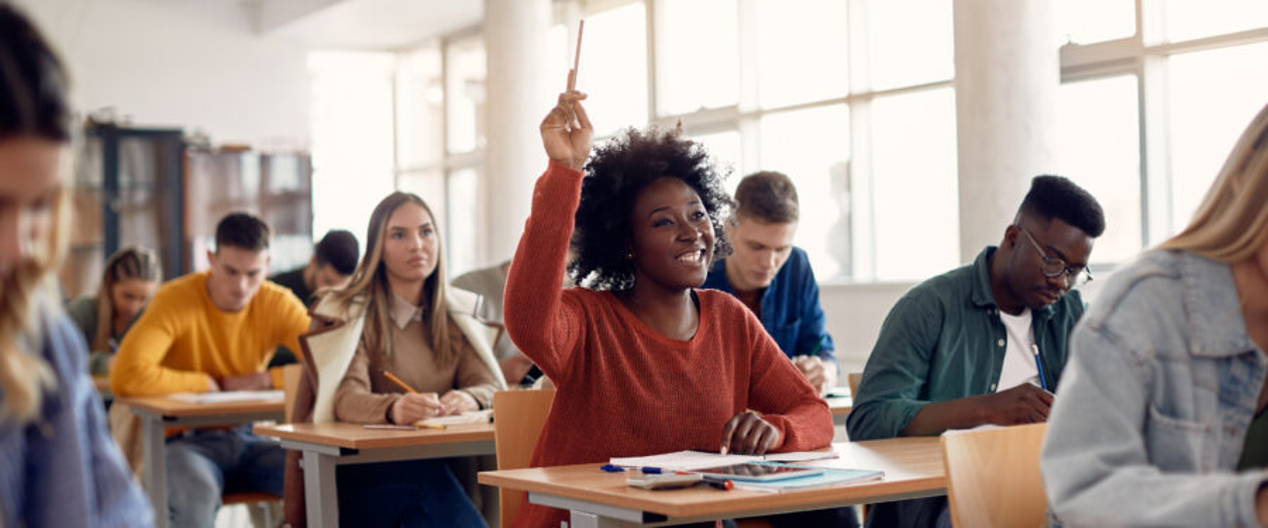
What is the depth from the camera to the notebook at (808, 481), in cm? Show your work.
Edge pixels: (735, 487), (883, 472)
Real size parallel to the image plane ≈ 23.5 cm
Size in pixels = √((883 - 735)² + (487 - 472)²) = 149 px
Focal length ≈ 1240 px
Depth = focal length × real size / size in pixels = 1240 × 23.5 / 149 = 195.6 cm
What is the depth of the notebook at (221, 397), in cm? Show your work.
Edge pixels: (174, 399), (285, 394)
Real size parallel to the image plane ≈ 37.2 cm
Size in pixels = √((285 - 174)² + (399 - 394)²) = 111 px
Depth = focal length × real size / size in pixels = 1240 × 37.2 / 111 = 415.6 cm
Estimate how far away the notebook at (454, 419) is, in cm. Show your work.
Edge pixels: (415, 424), (491, 415)
Real size parallel to the image plane ≈ 20.7 cm
Size in pixels = √((491 - 415)² + (424 - 415)²) = 77 px
Depth = focal length × real size / size in pixels = 1240 × 20.7 / 77 = 333.4 cm
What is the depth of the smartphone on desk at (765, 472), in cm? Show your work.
Edge pixels: (692, 471), (823, 471)
Real size parallel to the image plane ≈ 21.3 cm
Size in pixels = 823 - 692 = 131 px
Depth = focal length × real size / size in pixels = 1240 × 21.3 / 131 = 201.6 cm
